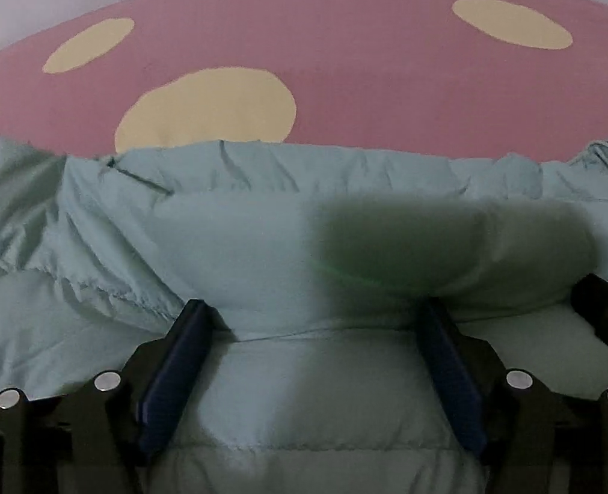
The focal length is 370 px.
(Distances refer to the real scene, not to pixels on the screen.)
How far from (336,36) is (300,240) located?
192 millimetres

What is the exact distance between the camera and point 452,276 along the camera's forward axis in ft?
0.320

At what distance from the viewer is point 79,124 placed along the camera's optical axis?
8.03 inches

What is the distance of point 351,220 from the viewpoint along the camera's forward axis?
9.4cm

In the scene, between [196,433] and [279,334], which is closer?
[196,433]

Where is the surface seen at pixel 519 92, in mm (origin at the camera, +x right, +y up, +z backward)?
(125, 88, -176)

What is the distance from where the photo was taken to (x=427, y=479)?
70mm

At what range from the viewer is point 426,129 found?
164 millimetres

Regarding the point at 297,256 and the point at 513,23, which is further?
the point at 513,23

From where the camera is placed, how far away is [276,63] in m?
0.210

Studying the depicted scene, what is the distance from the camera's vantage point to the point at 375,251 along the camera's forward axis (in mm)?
96

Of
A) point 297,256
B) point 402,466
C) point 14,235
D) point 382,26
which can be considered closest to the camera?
point 402,466

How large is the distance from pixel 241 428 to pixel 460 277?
0.233 ft

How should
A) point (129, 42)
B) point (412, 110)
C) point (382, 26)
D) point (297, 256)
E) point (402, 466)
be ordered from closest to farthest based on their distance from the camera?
point (402, 466)
point (297, 256)
point (412, 110)
point (382, 26)
point (129, 42)

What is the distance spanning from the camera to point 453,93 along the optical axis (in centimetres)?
17.8

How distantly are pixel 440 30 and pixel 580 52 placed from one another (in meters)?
0.125

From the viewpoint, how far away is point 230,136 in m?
0.174

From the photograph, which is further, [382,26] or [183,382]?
[382,26]

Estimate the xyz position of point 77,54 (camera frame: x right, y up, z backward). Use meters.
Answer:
(-0.227, 0.184, -0.280)

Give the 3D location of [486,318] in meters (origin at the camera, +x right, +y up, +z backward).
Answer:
(0.056, -0.023, -0.104)

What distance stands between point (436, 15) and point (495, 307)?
0.245 metres

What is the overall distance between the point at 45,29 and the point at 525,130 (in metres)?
0.618

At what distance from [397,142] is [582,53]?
0.215m
